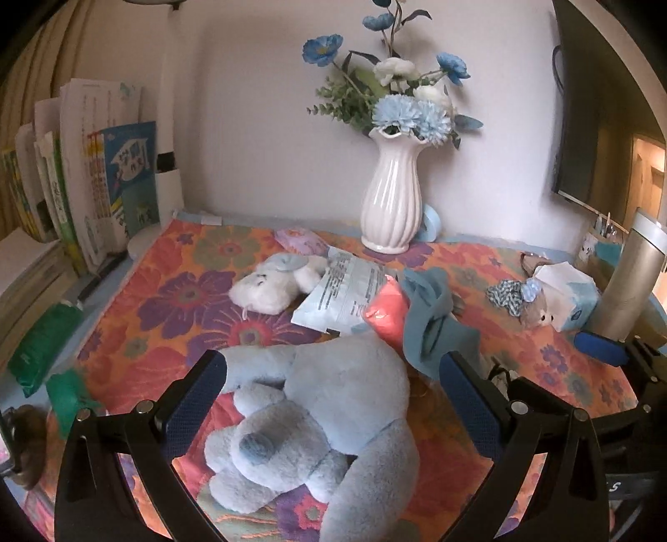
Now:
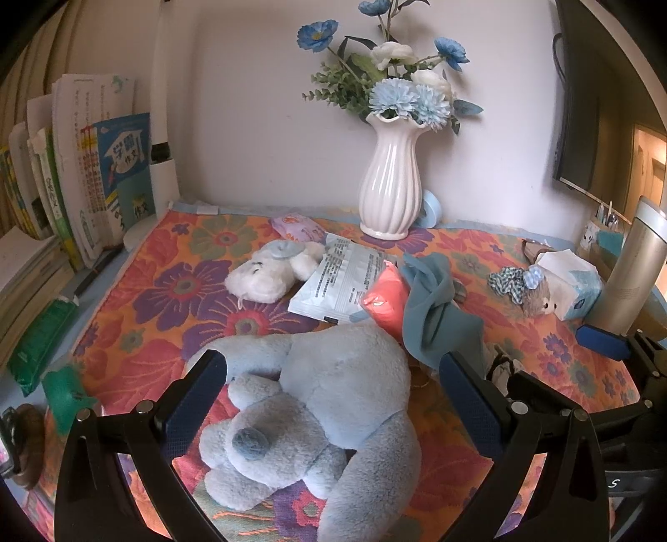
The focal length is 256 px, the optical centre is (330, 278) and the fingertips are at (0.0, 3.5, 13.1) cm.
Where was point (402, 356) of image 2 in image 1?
[402, 366]
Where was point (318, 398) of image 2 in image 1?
[321, 405]
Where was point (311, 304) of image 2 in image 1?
[314, 316]
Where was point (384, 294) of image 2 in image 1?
[385, 307]
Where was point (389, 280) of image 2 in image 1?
[390, 294]
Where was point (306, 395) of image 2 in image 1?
[310, 402]
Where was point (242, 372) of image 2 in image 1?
[247, 381]
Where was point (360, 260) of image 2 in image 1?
[361, 274]
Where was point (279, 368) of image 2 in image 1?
[283, 377]
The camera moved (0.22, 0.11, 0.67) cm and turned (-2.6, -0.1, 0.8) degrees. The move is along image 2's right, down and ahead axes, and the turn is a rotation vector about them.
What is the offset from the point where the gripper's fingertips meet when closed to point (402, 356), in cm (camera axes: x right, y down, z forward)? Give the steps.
Same point in image 1: (402, 366)
Lens distortion: small
Without the rotation = (402, 366) rotated by (2.6, 0.1, -0.8) degrees = (403, 352)
Shift in y = 352 - 356 = -4 px, too small to triangulate
Estimated depth ≈ 12.4 cm
Right of the camera ≈ 3.7 cm
Down from the camera ≈ 4.0 cm
From the fingertips = (right, down, depth) - fingertips = (3.7, 4.0, 12.4) - (0.0, 3.5, 13.1) = (3.7, 0.5, -0.7) cm
Is that point where the fingertips would close? maybe
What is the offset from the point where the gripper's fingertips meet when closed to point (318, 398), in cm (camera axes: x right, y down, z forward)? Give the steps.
Same point in image 1: (321, 405)
Lens distortion: small
Without the rotation = (321, 405) rotated by (2.6, 0.1, -0.8) degrees = (323, 391)
Shift in y = 391 - 398 = -7 px, too small to triangulate
Estimated depth ≈ 10.9 cm
Right of the camera ≈ -0.6 cm
Down from the camera ≈ 5.5 cm
From the fingertips = (right, down, depth) - fingertips = (-0.6, 5.5, 10.9) - (0.0, 3.5, 13.1) = (-0.6, 2.0, -2.2) cm
Is that point where the fingertips would close? maybe
